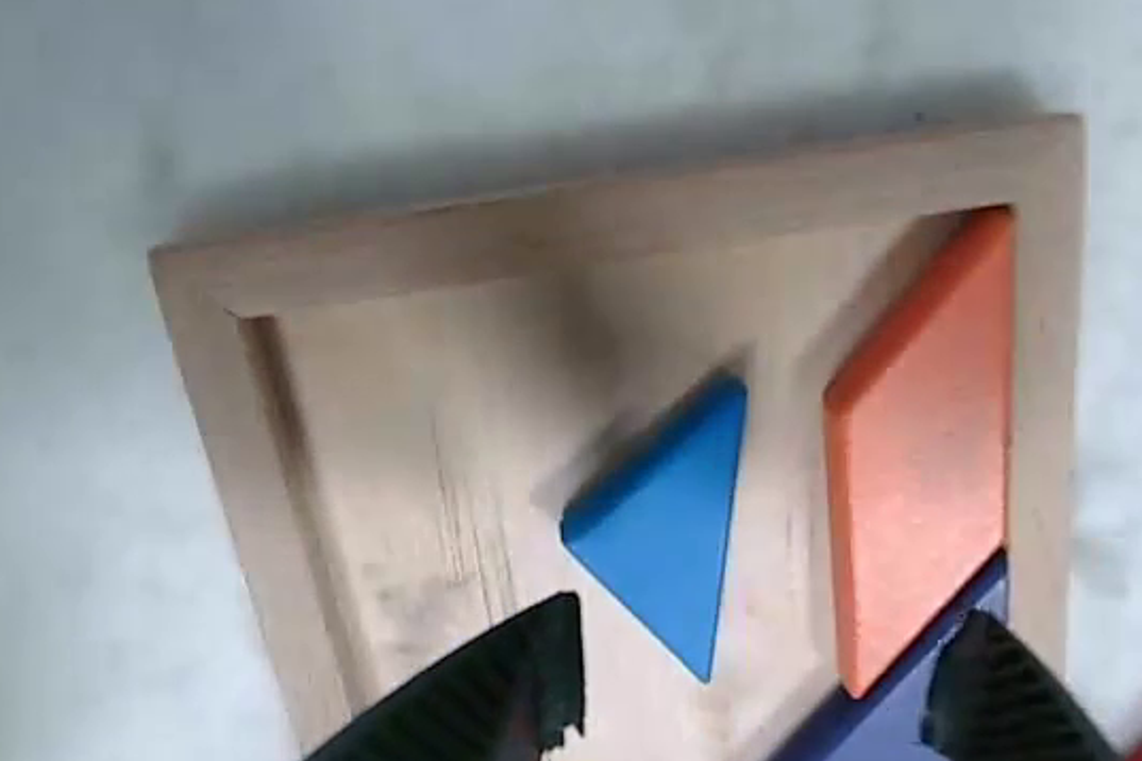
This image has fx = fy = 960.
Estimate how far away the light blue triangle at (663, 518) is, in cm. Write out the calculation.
Real size: about 2.6 cm
Edges: (564, 505), (730, 528)
Apparent size = sqrt((730 - 564)^2 + (528 - 505)^2) = 168 px
Depth = focal length * real size / apparent size = 960 * 2.6 / 168 = 14.9 cm
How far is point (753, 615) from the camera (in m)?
0.16
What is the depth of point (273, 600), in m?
0.14
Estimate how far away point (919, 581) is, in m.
0.15
